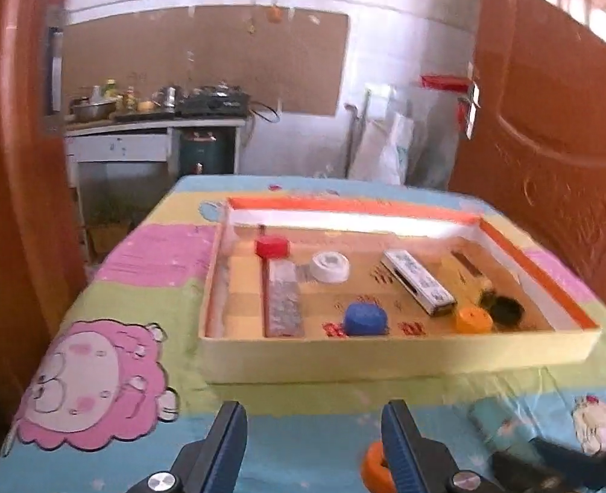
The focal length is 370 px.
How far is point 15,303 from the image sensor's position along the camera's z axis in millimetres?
184

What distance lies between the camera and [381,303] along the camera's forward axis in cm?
27.5

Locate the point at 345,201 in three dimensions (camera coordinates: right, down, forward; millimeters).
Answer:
(45, -49, 396)

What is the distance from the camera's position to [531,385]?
206 mm

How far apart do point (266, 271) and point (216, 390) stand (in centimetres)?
12.9

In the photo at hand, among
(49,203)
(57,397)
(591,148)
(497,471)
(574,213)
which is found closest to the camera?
(497,471)

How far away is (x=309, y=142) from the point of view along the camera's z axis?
2125 millimetres

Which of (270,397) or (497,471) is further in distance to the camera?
(270,397)

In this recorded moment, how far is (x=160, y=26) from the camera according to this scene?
1.766 meters

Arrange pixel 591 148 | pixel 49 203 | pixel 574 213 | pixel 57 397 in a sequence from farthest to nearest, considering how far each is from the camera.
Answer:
pixel 574 213, pixel 591 148, pixel 49 203, pixel 57 397

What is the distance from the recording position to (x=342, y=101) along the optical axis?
2.080 meters

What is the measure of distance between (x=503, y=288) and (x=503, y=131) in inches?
30.09

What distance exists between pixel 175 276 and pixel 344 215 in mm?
193

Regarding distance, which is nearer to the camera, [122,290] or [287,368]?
[287,368]

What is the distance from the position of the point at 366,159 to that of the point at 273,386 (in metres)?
1.566

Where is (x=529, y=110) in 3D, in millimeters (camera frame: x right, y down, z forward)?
(556, -373, 768)

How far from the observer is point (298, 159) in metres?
2.154

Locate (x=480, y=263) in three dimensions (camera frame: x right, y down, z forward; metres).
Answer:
(0.184, 0.013, 0.355)

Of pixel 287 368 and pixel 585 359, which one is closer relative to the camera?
pixel 287 368

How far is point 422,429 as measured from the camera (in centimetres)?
17.2

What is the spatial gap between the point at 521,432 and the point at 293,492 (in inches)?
5.25

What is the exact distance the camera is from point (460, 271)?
307 mm

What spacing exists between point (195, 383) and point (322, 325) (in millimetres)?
96
